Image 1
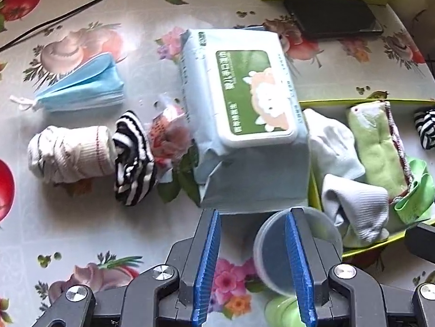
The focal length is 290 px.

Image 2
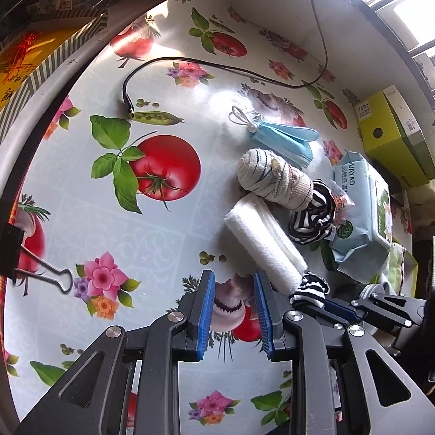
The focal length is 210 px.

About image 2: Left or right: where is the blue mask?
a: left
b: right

b

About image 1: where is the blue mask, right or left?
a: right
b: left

b

